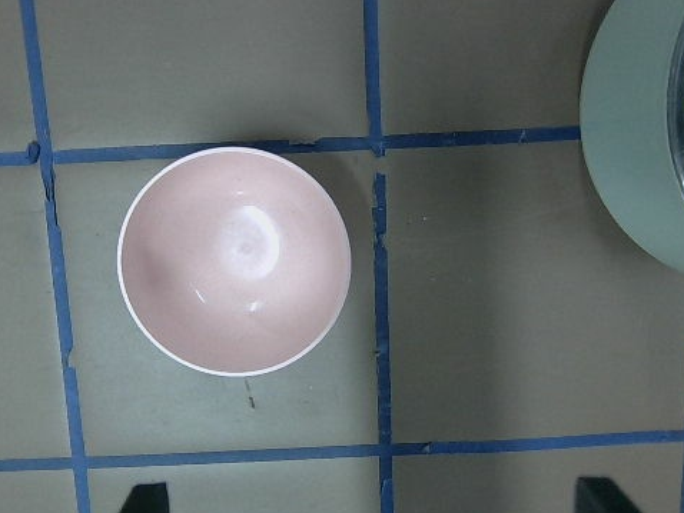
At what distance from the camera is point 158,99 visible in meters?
0.47

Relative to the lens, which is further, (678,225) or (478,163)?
(478,163)

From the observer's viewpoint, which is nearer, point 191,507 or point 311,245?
point 311,245

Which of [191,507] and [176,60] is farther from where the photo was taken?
[191,507]

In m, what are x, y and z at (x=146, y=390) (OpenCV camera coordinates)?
(-0.151, 0.104, 0.507)

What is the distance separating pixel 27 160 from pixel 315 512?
34.8 cm

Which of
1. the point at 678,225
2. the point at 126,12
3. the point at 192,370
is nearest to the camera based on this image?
the point at 678,225

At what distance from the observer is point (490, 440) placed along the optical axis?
52.5cm

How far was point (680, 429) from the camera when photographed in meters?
0.53

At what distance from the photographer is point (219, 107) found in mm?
473

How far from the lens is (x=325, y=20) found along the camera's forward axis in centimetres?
46.6

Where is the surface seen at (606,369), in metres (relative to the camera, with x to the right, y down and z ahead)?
(0.203, 0.087, 0.519)

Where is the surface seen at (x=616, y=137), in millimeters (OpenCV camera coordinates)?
(172, -75, 425)

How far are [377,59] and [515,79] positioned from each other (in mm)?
100

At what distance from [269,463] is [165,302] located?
16.0 cm

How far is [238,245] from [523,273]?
21.3 centimetres

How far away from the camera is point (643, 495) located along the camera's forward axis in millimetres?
538

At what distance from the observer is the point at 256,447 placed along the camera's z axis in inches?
20.41

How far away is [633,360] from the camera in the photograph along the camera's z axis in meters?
0.52

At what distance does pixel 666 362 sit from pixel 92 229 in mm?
447

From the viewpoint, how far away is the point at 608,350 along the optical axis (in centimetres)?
51.6

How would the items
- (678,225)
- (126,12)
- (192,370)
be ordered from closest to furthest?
(678,225), (126,12), (192,370)

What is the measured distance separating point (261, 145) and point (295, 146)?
2.5cm
